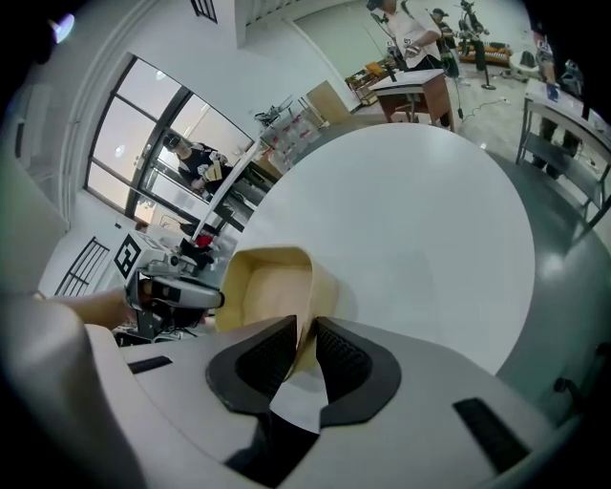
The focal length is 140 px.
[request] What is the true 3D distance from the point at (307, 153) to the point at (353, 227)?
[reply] 2.56 m
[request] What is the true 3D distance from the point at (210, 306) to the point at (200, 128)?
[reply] 3.88 m
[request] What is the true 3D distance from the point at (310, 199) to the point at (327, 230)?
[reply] 0.09 m
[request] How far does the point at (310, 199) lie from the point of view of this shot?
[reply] 0.26 m
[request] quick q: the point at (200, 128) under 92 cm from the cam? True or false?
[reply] False
